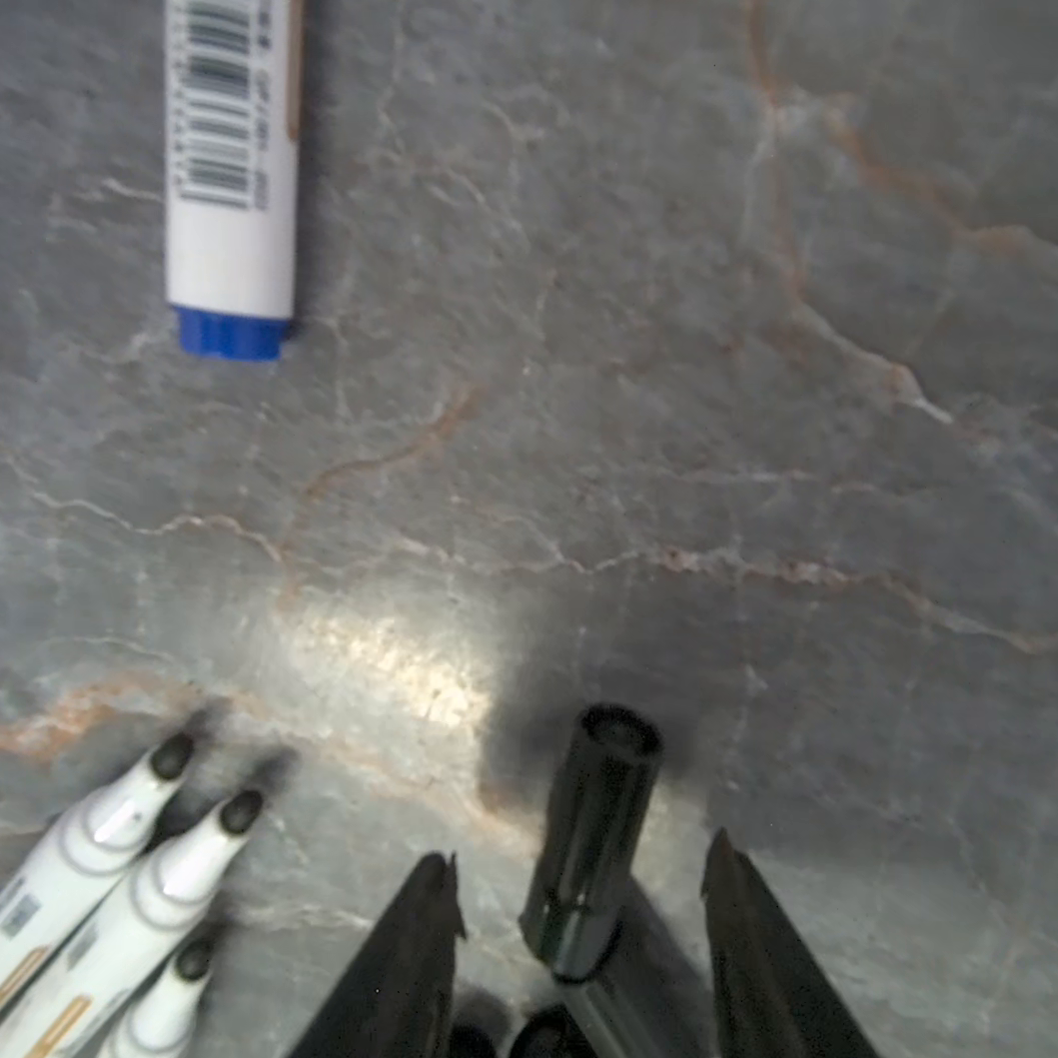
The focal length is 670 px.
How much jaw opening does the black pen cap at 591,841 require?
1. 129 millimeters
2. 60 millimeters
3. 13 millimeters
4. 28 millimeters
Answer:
3
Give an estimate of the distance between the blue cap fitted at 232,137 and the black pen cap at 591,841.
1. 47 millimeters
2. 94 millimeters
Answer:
2
